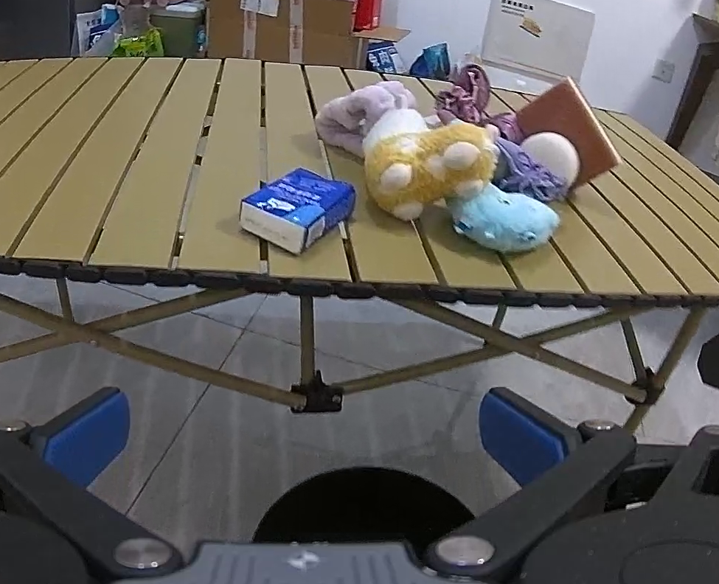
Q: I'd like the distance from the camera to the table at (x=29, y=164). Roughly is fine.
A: 0.42 metres
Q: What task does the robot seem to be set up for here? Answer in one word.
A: Tidying
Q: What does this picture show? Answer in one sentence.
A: A robot gripper with blue finger pads faces a slatted folding table holding a blue and white packet and a pile of soft, colourful items.
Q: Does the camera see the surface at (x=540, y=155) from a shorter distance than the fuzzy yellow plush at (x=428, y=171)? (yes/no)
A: no
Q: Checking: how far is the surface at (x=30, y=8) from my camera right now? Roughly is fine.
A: 1.78 metres
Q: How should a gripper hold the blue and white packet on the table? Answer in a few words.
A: Gently, by its opposite sides
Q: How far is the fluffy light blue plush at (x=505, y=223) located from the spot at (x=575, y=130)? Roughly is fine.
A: 0.18 metres
